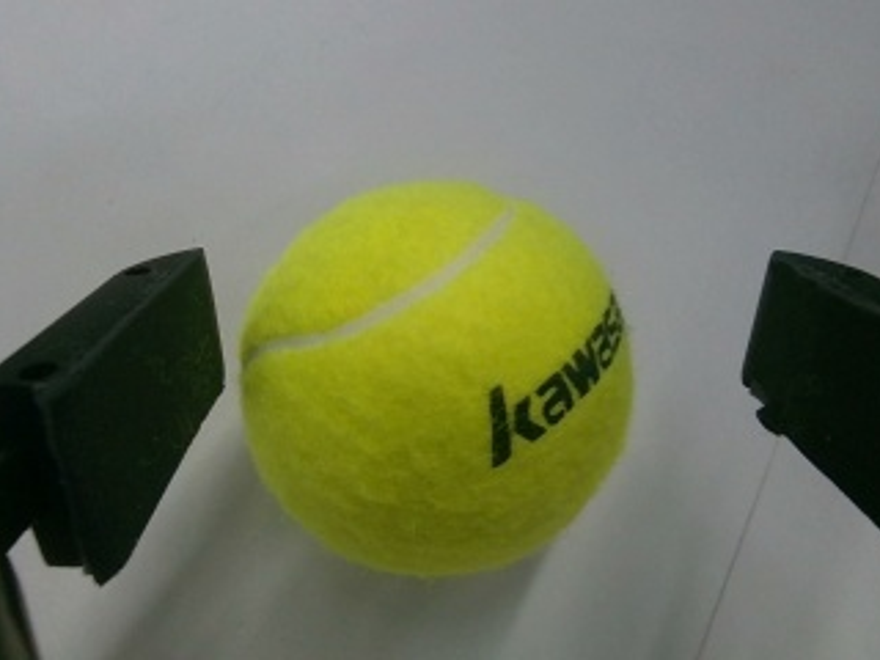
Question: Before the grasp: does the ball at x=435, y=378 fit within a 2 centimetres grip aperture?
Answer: Nope

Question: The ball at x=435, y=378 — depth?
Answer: Somewhere near 7.4 centimetres.

